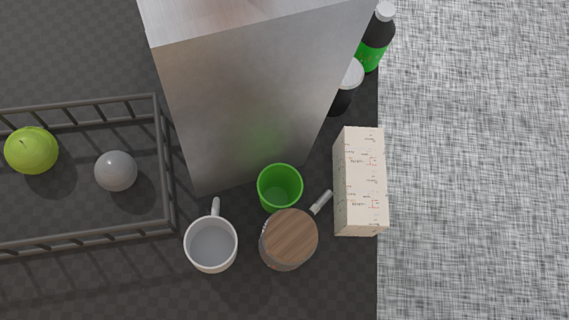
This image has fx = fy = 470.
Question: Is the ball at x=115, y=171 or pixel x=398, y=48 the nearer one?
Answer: The ball at x=115, y=171

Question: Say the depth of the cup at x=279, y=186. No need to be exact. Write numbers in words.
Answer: Eighty-one centimetres

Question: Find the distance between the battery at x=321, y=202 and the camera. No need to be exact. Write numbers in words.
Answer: Eighty centimetres

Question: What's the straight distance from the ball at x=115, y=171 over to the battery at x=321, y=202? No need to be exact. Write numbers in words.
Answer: Thirty-four centimetres

